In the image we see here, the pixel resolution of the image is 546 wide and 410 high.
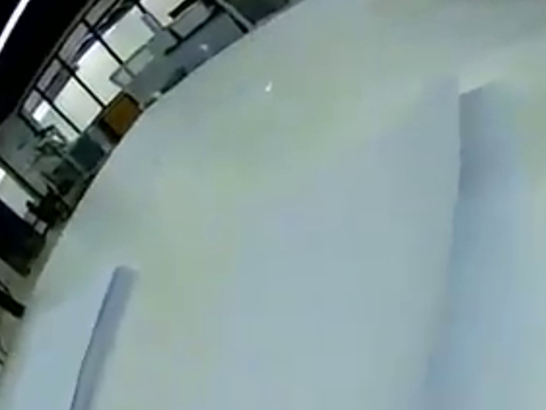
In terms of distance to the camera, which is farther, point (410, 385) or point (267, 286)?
point (267, 286)

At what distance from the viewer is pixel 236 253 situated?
0.957 ft

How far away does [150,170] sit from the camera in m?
0.677

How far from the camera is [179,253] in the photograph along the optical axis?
360mm

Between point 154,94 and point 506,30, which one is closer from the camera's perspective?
point 506,30

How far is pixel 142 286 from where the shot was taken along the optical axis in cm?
37.3

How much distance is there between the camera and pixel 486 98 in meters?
0.233

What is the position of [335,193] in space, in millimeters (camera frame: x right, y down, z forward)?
(39, -8, 261)

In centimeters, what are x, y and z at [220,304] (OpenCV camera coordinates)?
(-3.6, 6.3, 26.2)

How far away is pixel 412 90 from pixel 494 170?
13.1cm

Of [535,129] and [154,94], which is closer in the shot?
[535,129]

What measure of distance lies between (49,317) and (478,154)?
57.7 centimetres

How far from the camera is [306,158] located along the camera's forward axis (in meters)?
0.320

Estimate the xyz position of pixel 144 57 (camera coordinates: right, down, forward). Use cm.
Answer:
(-105.3, -116.6, 297.4)

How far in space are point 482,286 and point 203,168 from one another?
377 mm

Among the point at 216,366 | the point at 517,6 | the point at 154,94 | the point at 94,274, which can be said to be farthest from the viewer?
the point at 154,94

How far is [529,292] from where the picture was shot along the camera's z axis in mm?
130

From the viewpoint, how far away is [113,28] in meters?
5.286

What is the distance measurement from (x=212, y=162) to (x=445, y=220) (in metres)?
0.327

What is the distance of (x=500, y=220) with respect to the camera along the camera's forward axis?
162mm

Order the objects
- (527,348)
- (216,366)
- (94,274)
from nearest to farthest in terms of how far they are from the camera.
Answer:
1. (527,348)
2. (216,366)
3. (94,274)

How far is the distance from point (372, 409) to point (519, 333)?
65 millimetres

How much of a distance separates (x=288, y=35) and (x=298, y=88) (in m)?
0.345
